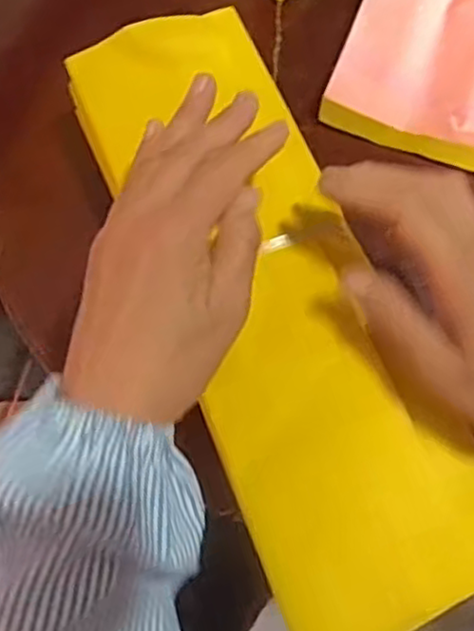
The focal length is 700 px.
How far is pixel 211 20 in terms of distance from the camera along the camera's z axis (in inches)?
16.55

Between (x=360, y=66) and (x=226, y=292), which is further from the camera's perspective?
(x=360, y=66)

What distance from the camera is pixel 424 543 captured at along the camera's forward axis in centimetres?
34.4

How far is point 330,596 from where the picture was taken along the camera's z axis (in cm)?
34.3

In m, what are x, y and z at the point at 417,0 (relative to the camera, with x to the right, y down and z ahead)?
(0.130, -0.226, 0.469)

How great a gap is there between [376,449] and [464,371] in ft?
0.211

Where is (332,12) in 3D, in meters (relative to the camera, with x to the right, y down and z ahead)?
(0.076, -0.240, 0.522)

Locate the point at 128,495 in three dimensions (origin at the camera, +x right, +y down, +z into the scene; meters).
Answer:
(-0.043, 0.070, 0.297)

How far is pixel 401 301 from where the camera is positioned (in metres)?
0.330

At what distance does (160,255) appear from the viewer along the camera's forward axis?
0.294 metres

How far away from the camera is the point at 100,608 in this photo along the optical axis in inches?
11.93

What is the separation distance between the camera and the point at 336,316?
0.374m

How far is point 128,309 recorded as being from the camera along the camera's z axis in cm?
29.5

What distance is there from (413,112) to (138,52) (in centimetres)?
18.9

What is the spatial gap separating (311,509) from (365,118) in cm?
25.6

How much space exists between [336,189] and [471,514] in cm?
16.7

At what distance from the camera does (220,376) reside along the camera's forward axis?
0.380 metres

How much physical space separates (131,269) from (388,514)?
17.0 cm

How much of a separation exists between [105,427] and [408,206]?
16.6cm
